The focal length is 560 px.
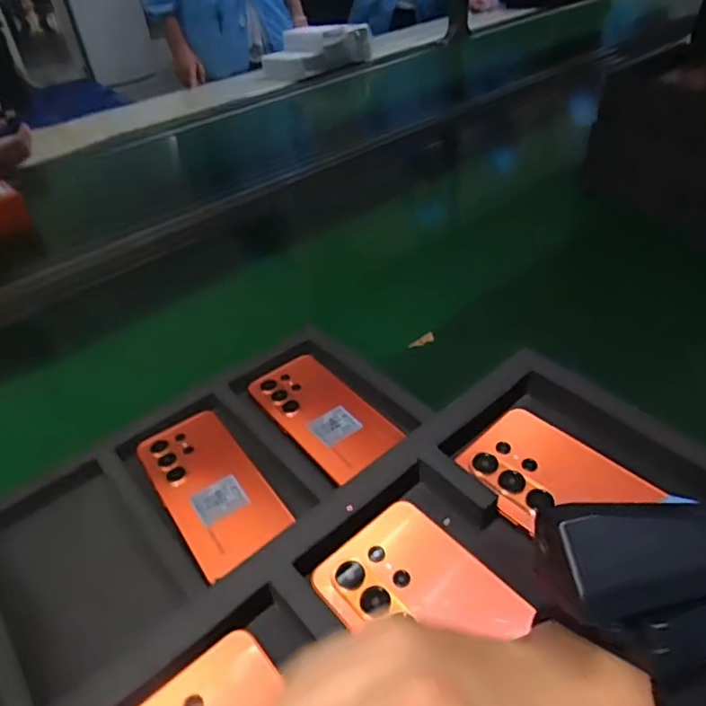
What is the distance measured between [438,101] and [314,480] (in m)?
1.638

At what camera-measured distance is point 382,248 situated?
2412mm

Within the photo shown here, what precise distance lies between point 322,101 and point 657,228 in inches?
42.93

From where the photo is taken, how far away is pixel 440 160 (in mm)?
2003

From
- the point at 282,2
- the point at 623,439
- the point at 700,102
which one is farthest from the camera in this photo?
the point at 282,2

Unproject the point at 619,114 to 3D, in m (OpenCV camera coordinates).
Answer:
(0.470, -0.421, 0.993)

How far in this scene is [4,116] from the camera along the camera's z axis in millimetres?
2042

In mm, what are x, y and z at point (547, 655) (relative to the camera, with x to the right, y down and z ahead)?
(63, 99, 184)

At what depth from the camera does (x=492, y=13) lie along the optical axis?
6.373 ft

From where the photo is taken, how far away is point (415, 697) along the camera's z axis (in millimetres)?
153

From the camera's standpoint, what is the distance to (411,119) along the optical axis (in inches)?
73.35

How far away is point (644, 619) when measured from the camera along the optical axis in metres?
0.168

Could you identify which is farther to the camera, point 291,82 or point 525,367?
point 291,82

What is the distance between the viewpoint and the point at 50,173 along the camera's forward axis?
123.8 centimetres

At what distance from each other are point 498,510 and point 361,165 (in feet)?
6.315

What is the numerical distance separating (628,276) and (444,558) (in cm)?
96.9

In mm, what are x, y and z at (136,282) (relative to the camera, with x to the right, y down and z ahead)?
(-693, -226, 1806)

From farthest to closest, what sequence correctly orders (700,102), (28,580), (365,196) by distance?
1. (365,196)
2. (700,102)
3. (28,580)

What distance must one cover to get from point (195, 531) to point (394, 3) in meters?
2.116

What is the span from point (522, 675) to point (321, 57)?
157.1cm

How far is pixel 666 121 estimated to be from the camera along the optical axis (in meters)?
0.918

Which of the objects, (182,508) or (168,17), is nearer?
(182,508)
